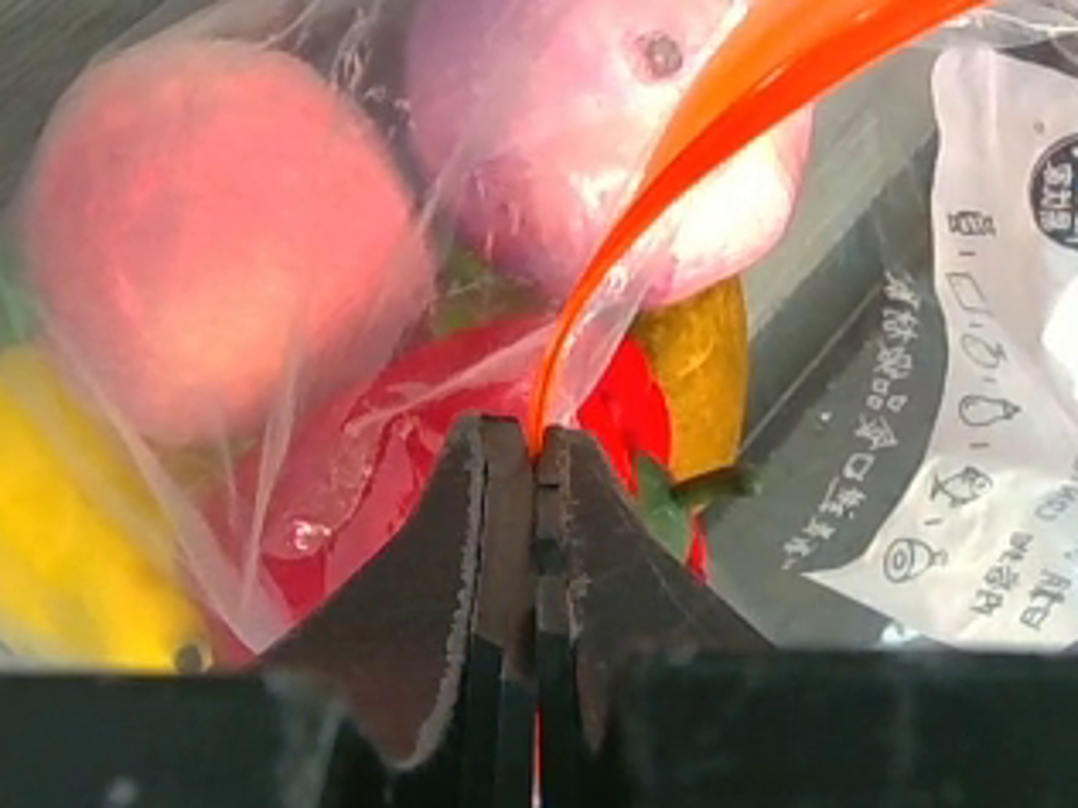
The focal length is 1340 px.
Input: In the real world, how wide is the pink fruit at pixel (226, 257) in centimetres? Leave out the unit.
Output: 6.4
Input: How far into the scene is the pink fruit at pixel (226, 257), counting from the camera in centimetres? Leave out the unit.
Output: 21.7
